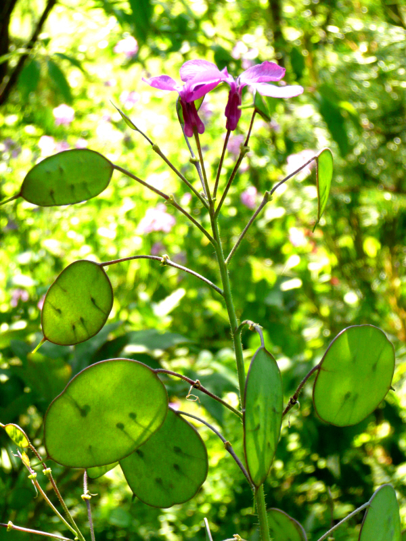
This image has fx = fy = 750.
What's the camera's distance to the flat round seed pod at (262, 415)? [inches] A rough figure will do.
Approx. 8in
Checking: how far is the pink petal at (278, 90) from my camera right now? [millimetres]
Approx. 234mm
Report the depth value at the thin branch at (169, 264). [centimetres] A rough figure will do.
Approx. 23cm
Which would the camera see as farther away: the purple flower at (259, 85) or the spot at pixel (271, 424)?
The purple flower at (259, 85)
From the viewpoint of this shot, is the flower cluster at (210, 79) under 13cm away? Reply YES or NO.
NO
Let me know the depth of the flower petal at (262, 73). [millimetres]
Approx. 240mm
